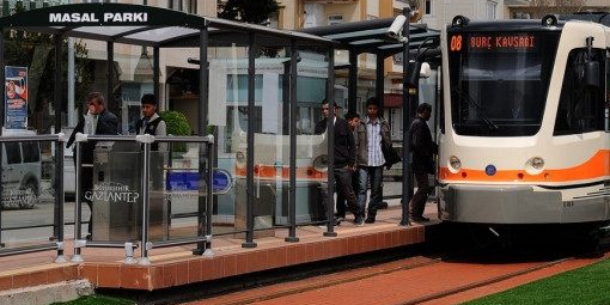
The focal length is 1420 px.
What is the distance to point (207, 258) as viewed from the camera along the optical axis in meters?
14.9

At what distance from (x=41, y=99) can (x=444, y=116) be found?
26.4m

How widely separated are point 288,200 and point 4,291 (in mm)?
5228

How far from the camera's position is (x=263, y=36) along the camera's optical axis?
53.8 feet

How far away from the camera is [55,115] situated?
16475mm

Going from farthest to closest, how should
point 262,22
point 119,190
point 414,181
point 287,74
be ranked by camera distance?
1. point 262,22
2. point 414,181
3. point 287,74
4. point 119,190

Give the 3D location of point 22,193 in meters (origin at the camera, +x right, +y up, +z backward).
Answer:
(-2.80, -0.40, -14.04)

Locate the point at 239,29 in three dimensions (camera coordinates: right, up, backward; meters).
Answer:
(-0.72, 1.36, -15.62)

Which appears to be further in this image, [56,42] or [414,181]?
[414,181]

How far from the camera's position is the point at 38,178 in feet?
46.8

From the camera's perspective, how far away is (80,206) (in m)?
14.4

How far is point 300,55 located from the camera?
1786cm

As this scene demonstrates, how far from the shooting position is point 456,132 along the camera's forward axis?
65.0ft

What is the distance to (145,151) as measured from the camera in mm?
14158

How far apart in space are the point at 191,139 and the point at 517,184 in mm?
6132

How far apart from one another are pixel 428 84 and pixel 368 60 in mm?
43887

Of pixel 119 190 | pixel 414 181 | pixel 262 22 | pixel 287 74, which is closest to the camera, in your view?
pixel 119 190

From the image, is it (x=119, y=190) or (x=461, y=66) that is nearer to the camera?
(x=119, y=190)

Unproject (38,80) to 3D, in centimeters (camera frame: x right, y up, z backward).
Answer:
(-794, 214, -4217)

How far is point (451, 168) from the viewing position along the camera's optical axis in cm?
1982

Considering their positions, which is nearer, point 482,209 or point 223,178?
point 223,178

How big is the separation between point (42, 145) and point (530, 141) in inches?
303

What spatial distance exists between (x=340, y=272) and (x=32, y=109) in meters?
25.8
